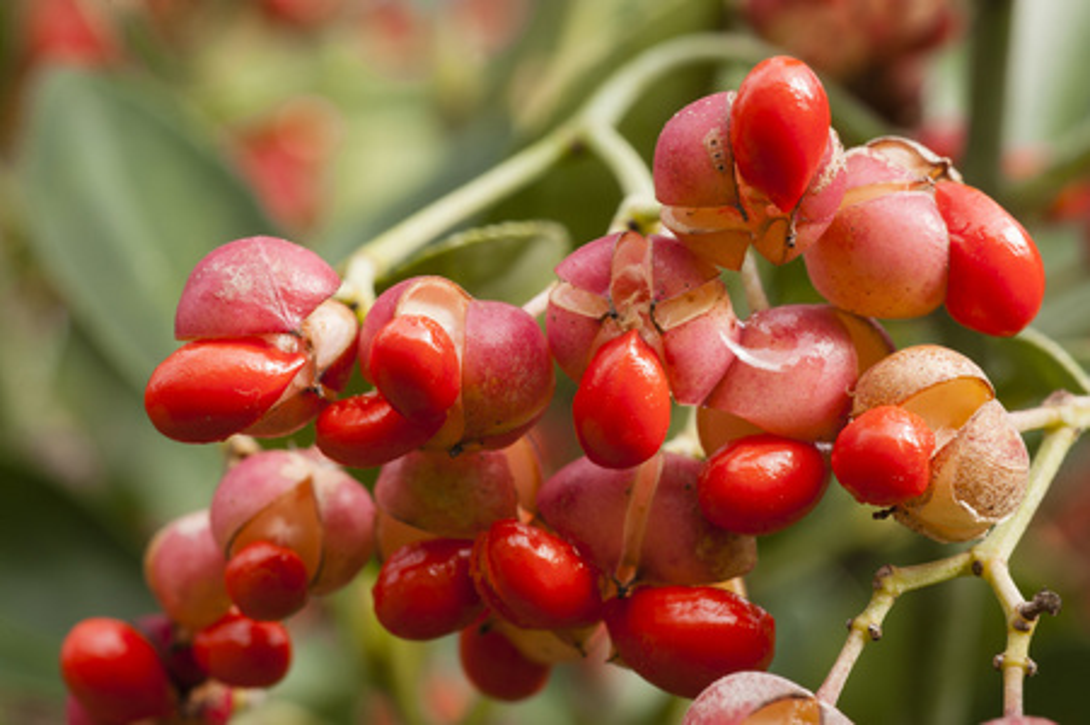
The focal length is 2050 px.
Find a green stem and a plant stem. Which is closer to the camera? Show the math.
Green stem: at (455, 209), depth ≈ 13.4 cm
Plant stem: at (880, 610), depth ≈ 10.6 cm
Comparison: 10.6 < 13.4
Answer: plant stem
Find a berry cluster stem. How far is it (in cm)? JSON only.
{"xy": [557, 151], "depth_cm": 14.3}
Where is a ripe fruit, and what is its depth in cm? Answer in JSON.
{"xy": [665, 523], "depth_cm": 11.2}
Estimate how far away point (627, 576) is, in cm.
11.3
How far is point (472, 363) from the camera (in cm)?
10.9
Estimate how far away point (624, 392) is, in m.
0.106
